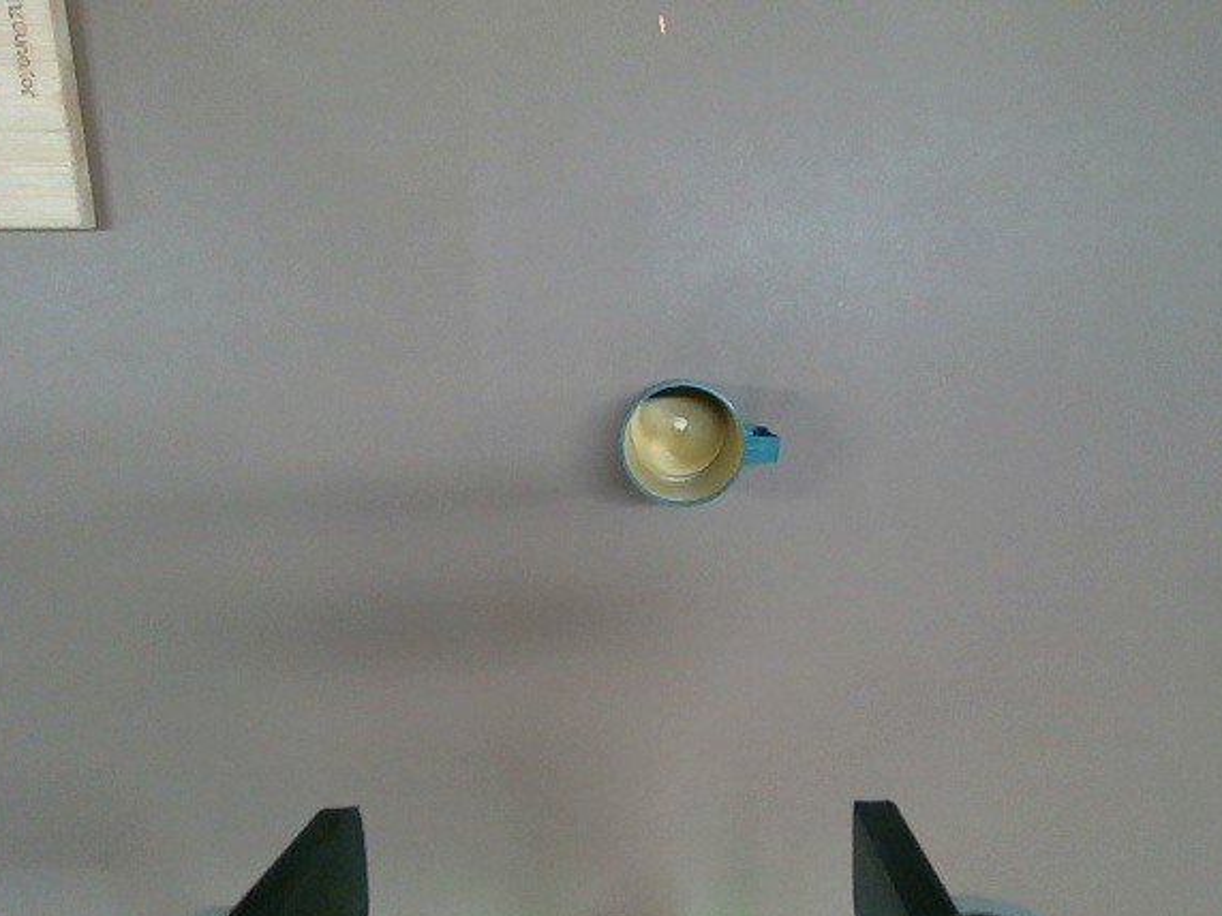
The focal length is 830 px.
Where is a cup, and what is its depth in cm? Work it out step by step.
Location: (690, 444)
Edges: (632, 404), (732, 482)
Apparent size = √((732 - 632)² + (482 - 404)²) = 127 px
Real size ≈ 9.6 cm
Distance = focal length · real size / apparent size = 830 · 9.6 / 127 = 62.7 cm
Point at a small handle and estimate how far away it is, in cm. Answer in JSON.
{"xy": [760, 444], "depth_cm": 60.8}
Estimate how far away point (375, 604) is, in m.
0.67
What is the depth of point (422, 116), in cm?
59.2
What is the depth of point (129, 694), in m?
0.68
